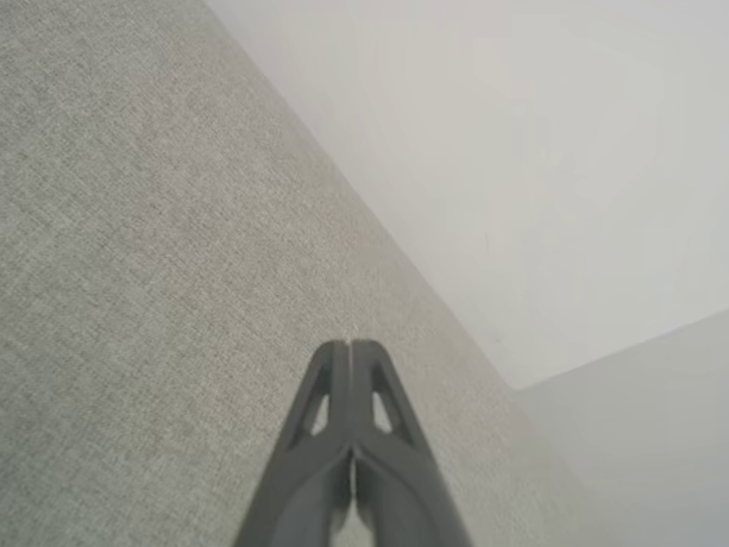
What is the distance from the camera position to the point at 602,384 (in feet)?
2.708

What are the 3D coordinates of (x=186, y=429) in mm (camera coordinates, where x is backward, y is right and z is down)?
(-193, -59, 51)

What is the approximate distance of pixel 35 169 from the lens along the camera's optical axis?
0.189m

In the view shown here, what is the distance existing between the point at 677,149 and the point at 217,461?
1.904 ft

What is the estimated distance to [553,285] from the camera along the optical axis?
72.8 centimetres

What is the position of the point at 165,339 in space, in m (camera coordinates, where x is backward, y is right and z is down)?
(-0.202, -0.069, 0.022)

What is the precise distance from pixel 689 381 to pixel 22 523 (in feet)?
2.780

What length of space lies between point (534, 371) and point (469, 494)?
52.8cm

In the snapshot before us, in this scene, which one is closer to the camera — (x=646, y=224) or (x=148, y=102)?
(x=148, y=102)

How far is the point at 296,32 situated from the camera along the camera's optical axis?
0.567m

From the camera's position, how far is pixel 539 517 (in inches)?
16.17

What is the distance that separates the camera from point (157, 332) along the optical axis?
19.9cm

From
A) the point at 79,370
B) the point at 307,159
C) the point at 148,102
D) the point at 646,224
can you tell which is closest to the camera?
the point at 79,370

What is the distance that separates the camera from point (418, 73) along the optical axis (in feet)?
1.900

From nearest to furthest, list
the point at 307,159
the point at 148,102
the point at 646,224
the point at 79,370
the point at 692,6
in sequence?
the point at 79,370 → the point at 148,102 → the point at 307,159 → the point at 692,6 → the point at 646,224

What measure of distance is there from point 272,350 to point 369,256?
145mm

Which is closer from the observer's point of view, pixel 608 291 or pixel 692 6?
pixel 692 6

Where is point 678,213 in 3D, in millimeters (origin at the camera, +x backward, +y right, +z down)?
(-645, 352, -69)

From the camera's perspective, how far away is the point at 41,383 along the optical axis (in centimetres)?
16.0

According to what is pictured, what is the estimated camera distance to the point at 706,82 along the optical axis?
1.792ft

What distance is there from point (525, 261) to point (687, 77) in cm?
26.3

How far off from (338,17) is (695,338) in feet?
1.978

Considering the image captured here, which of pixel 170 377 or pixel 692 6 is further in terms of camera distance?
pixel 692 6
